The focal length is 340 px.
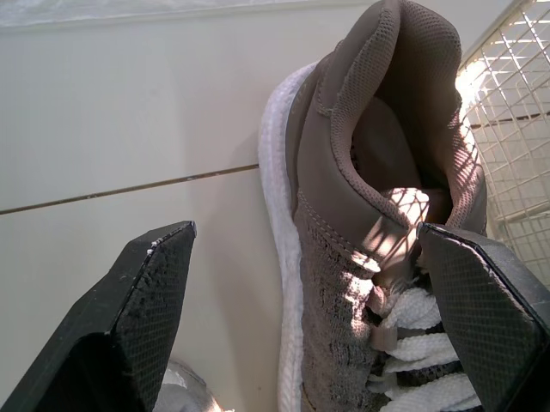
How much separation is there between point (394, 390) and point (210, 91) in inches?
7.77

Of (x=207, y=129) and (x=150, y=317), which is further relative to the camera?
(x=207, y=129)

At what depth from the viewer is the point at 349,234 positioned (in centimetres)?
11.2

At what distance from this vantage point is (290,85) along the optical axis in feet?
0.647

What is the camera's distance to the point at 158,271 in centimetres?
7.4

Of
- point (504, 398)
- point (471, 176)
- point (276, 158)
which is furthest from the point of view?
point (276, 158)

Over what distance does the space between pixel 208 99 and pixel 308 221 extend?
0.137 meters

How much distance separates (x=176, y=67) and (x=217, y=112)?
0.045m

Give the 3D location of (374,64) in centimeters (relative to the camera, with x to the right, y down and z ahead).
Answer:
(3.2, -4.6, 11.0)

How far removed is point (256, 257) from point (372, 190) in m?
0.099

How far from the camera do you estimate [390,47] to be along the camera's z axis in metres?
0.109

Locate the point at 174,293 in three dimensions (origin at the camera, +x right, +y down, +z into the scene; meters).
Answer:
(-0.025, 0.022, 0.084)

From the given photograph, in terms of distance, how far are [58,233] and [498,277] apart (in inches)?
7.80

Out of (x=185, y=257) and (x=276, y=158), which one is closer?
(x=185, y=257)

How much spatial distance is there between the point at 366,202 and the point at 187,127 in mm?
146

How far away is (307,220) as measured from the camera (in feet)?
0.417

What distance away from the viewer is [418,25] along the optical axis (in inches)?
4.41

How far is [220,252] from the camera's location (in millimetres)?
190

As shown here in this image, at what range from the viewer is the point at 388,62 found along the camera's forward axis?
0.112m

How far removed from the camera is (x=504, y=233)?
21.3 cm

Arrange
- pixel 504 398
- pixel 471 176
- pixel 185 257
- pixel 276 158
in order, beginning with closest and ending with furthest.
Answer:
pixel 504 398
pixel 185 257
pixel 471 176
pixel 276 158

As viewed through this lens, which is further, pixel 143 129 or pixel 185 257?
pixel 143 129

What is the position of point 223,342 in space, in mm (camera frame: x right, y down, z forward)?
(-27, 71, 176)
